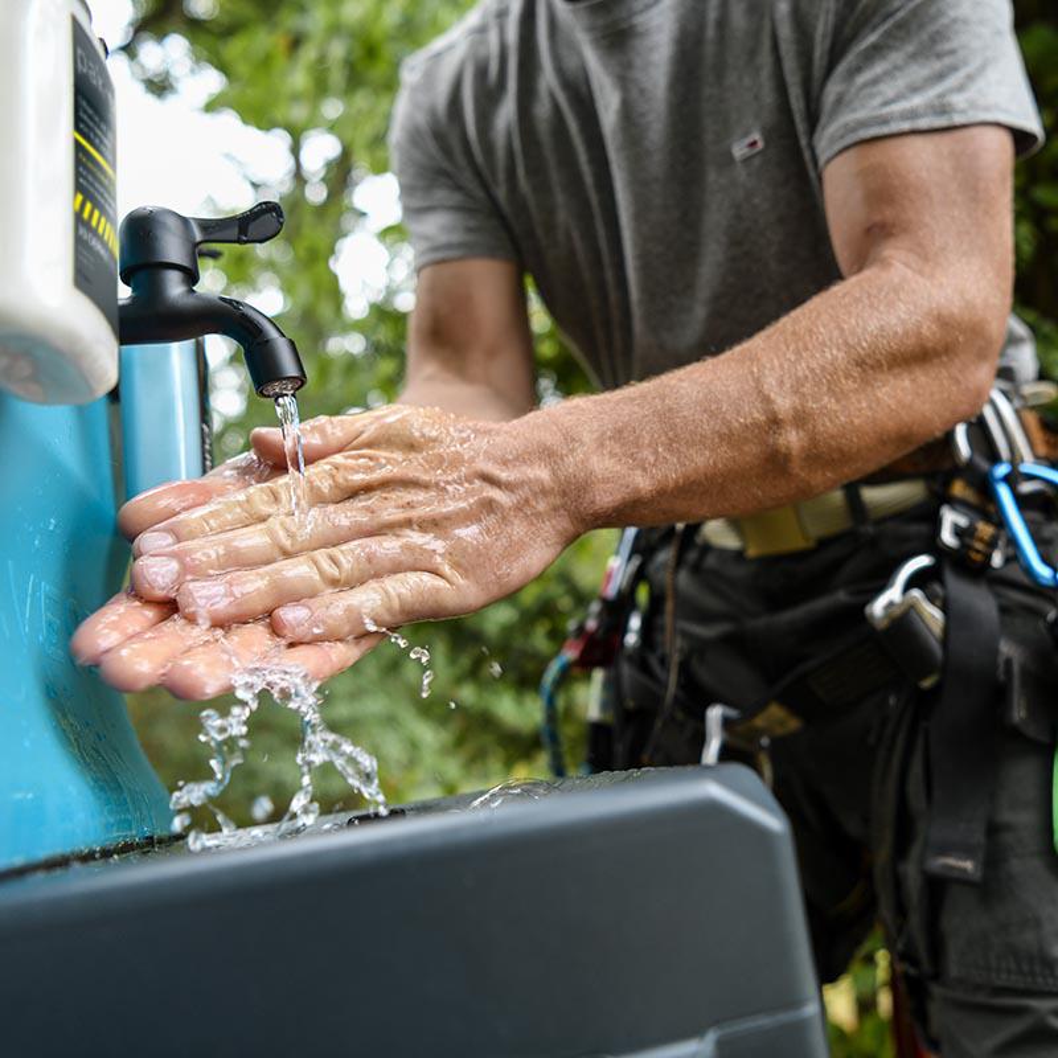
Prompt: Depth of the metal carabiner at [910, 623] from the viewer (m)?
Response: 1.43m.

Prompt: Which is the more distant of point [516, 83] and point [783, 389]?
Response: Point [516, 83].

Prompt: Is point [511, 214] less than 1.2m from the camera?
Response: No.

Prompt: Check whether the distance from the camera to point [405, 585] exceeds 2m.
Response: No.

